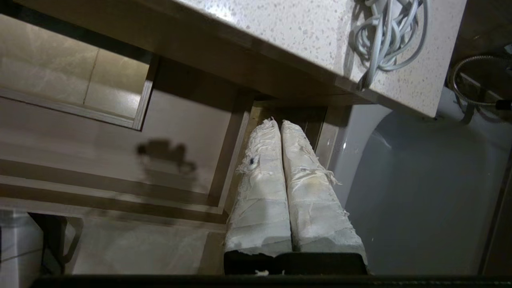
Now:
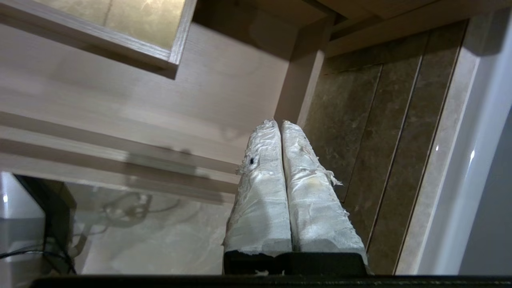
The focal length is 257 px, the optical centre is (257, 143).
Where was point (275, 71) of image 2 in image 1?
[220, 120]
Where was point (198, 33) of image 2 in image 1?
[159, 96]
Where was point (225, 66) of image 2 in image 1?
[180, 120]
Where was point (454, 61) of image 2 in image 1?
[320, 132]
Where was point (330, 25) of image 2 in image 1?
[254, 93]
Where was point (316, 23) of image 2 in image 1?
[246, 89]
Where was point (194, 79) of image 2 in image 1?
[157, 130]
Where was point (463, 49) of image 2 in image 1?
[326, 124]
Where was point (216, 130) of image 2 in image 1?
[174, 166]
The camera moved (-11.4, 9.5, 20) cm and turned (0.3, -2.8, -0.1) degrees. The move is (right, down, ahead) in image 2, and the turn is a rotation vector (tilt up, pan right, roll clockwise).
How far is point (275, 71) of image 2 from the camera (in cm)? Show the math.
Same point in image 1: (220, 120)
Lens distortion: small
Corrected for the turn = (220, 120) rotated by (-0.3, 2.8, 0.1) degrees = (233, 121)
Parallax in y = 121 - 71 = 50 px
Pixels from centre = 121 - 143 = -22 px
Depth = (focal length * move down - pixels from centre * move ahead) / parallax = (257 * 9.5 - (-22) * 20) / 50 = (2441.5 - (-440)) / 50 = 2881.5 / 50 = 57.6 cm
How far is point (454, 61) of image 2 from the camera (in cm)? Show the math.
Same point in image 1: (320, 132)
Lens distortion: small
Corrected for the turn = (320, 132) rotated by (-0.3, 2.8, 0.1) degrees = (333, 133)
Parallax in x = 333 - 454 = -121 px
Pixels from centre = 333 - 257 = 76 px
Depth = (focal length * move right - pixels from centre * move ahead) / parallax = (257 * (-11.4) - 76 * 20) / (-121) = (-2929.8 - 1520) / (-121) = -4449.8 / (-121) = 36.8 cm
